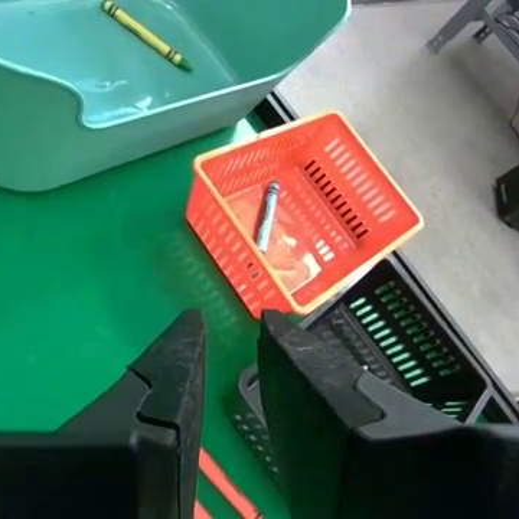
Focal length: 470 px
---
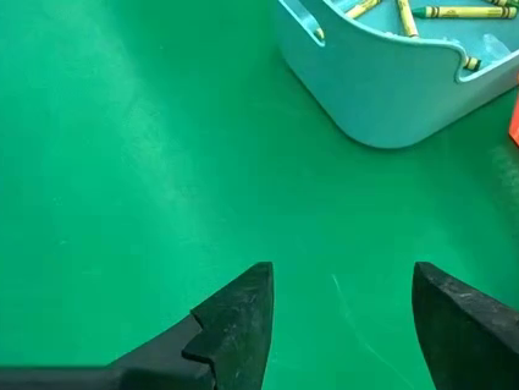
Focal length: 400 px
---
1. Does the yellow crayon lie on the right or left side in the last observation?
Right.
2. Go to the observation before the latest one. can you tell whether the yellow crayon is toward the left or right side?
Left.
